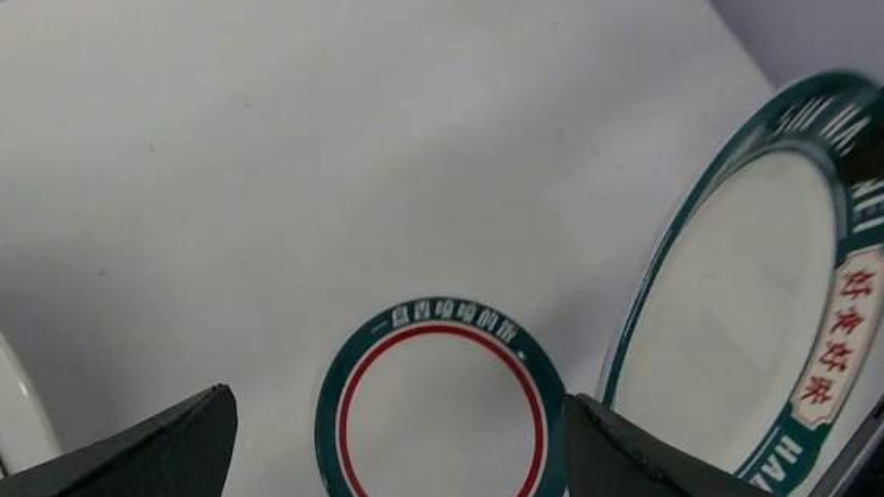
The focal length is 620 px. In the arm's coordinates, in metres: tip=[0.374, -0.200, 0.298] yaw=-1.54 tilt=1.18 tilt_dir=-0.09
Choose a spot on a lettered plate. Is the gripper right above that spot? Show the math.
Lettered plate: pixel (736, 358)
Spot straight below the gripper: (290, 470)
Error right in the image: about 0.164 m
Error up in the image: about 0.039 m
Image right, in the arm's axes = (cos(yaw), sin(yaw)) = (cos(-1.54), sin(-1.54)) = (0.031, -1.000)
Image up, in the arm's axes = (-sin(yaw), cos(yaw)) = (1.000, 0.031)
Move = error right * image right + error up * image up = 0.164 * (0.031, -1.000) + 0.039 * (1.000, 0.031) = (0.044, -0.163) m
Target = tip + move = (0.374, -0.200) + (0.044, -0.163) = (0.418, -0.363) m
Length of the move = sqrt(0.044^2 + (-0.163)^2) = 0.169 m
Lined up (within 0.02 m)? 0.169 >= 0.02, so no
